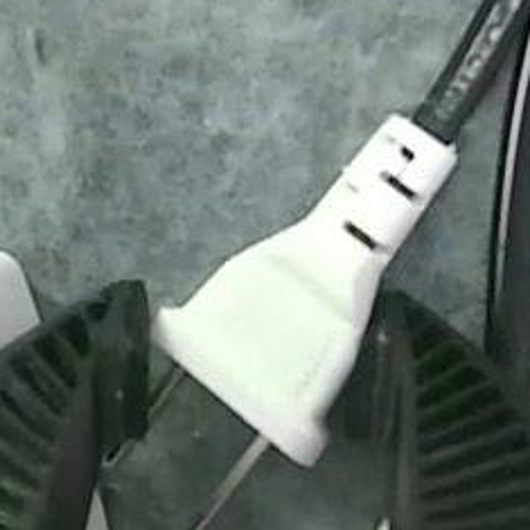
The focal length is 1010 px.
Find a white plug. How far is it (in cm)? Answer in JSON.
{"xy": [269, 334], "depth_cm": 11.2}
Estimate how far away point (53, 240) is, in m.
0.130
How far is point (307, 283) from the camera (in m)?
0.112
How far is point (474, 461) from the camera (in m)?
0.096
